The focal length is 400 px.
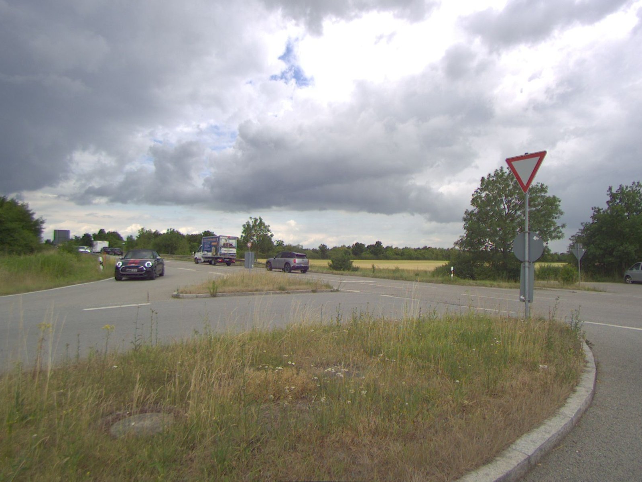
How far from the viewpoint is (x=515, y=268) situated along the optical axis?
98.4ft

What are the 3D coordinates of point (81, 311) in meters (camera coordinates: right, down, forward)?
(-5.30, 1.50, 8.71)

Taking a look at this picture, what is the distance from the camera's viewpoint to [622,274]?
35.9 m

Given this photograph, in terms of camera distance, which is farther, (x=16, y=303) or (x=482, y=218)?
(x=482, y=218)

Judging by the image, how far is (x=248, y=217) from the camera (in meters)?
56.6

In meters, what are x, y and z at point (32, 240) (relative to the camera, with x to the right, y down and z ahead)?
(-23.69, -0.03, 32.41)

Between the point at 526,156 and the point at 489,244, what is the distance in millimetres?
27129

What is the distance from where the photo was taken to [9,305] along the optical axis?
9.60 meters

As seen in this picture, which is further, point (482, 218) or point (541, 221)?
point (482, 218)

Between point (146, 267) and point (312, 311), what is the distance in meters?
12.7

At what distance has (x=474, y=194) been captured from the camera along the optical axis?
30727 millimetres

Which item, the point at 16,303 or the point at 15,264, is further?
the point at 15,264

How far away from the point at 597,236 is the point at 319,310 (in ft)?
131

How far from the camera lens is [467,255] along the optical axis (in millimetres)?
32486

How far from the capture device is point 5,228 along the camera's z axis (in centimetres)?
3138

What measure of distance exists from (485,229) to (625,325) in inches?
877

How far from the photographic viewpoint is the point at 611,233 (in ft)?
125

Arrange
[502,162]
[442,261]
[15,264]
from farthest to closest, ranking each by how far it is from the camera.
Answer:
[442,261], [15,264], [502,162]

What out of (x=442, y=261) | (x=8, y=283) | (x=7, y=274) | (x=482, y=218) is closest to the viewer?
(x=8, y=283)

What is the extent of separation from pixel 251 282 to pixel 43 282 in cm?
878

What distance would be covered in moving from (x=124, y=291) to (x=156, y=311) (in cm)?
467

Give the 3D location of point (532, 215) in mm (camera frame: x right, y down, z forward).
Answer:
(15330, -1749, 28652)

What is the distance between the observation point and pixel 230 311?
9056 mm
